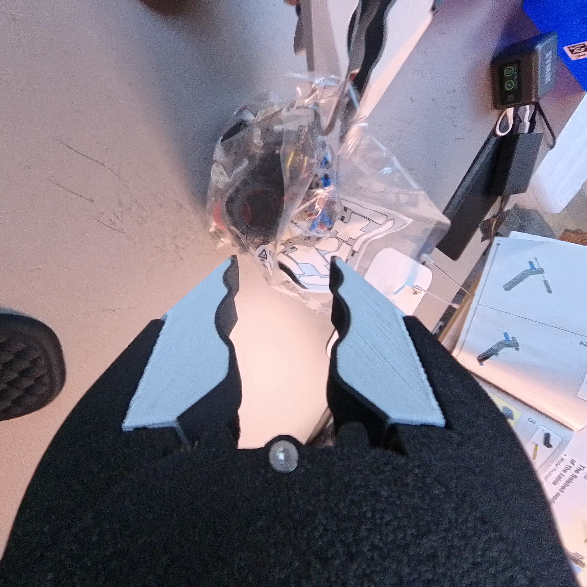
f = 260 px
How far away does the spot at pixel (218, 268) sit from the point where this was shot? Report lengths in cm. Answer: About 12.0 cm
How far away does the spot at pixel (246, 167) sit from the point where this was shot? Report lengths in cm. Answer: About 16.1 cm
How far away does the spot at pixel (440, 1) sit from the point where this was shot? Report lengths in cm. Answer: About 12.1 cm
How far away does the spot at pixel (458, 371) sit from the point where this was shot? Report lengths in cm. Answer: About 7.6 cm
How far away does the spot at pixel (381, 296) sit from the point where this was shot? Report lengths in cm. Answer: About 10.5 cm
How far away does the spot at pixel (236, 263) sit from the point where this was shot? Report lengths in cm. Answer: About 13.6 cm
